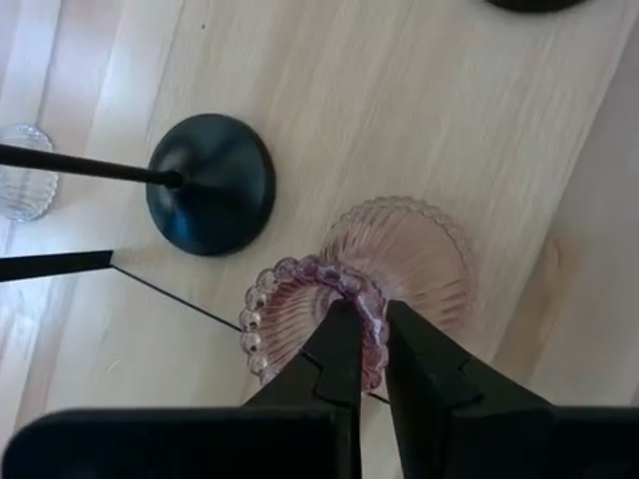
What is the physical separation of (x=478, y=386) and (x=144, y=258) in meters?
0.204

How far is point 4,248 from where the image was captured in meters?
0.328

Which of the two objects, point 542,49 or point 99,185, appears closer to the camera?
point 542,49

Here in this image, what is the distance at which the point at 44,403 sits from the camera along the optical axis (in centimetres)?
32.5

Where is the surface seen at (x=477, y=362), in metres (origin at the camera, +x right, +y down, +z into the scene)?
(0.026, 0.021, 0.071)

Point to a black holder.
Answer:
[212, 182]

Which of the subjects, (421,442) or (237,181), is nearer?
(421,442)

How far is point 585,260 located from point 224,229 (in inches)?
6.86

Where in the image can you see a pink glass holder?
[356,288]

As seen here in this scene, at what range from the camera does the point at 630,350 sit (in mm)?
200

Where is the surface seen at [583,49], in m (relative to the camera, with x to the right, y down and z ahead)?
(0.101, -0.072, 0.160)

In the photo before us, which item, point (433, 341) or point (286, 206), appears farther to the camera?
point (286, 206)

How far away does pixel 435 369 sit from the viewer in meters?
0.069

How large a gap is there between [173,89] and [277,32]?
2.37 inches

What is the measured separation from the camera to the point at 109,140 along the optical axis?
0.955 feet

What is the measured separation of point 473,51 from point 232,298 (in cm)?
15.5

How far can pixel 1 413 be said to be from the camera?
34.1 centimetres

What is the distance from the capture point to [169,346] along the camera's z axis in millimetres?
285

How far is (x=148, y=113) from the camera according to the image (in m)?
0.280
